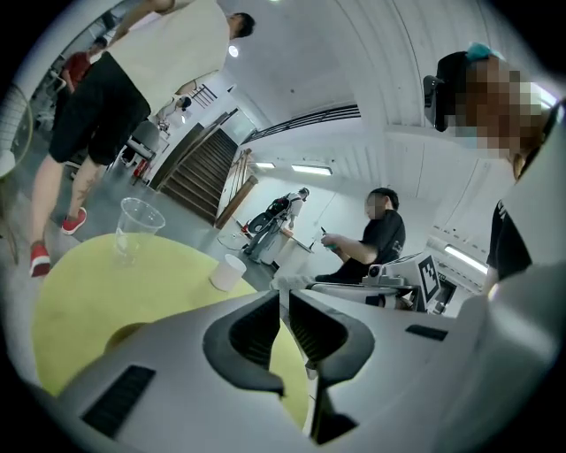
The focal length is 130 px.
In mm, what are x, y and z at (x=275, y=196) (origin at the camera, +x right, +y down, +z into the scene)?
(-237, -899, 4054)

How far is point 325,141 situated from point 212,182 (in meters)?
2.71

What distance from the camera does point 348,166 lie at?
2.46 m

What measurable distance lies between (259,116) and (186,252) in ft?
25.82

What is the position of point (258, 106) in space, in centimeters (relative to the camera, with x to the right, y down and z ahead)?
(-120.4, -588.6, 523.3)

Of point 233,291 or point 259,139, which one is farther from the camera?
point 259,139

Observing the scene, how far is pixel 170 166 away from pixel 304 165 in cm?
260.1

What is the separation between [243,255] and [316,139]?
97.96 inches

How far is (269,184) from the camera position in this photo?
4652 mm

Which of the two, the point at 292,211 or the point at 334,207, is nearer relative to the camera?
the point at 292,211

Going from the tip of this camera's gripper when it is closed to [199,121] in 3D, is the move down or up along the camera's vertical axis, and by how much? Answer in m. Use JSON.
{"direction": "up", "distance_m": 1.790}

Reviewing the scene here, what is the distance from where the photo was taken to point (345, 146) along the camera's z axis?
2047 mm

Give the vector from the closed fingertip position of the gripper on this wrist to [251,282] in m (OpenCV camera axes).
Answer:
(-0.391, 0.636, 1.418)

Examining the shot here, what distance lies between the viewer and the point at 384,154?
141.9 centimetres

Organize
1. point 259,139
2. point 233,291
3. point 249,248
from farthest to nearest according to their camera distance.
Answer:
1. point 259,139
2. point 249,248
3. point 233,291

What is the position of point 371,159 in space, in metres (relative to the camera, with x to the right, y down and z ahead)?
(1.521, -1.140, 1.912)

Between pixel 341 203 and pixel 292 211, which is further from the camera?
pixel 341 203

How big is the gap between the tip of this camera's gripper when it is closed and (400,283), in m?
0.13

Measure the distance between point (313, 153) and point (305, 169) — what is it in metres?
0.41

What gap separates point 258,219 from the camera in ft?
7.35

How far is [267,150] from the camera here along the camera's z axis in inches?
151.32

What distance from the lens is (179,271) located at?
30.1 centimetres

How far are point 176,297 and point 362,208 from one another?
2729mm

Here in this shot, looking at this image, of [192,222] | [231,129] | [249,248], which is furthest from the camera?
[231,129]

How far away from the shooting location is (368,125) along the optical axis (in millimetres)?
1216

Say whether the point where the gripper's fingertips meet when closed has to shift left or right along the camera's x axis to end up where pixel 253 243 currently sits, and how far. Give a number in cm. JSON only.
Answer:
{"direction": "left", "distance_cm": 55.2}

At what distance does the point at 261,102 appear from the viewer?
4.95 meters
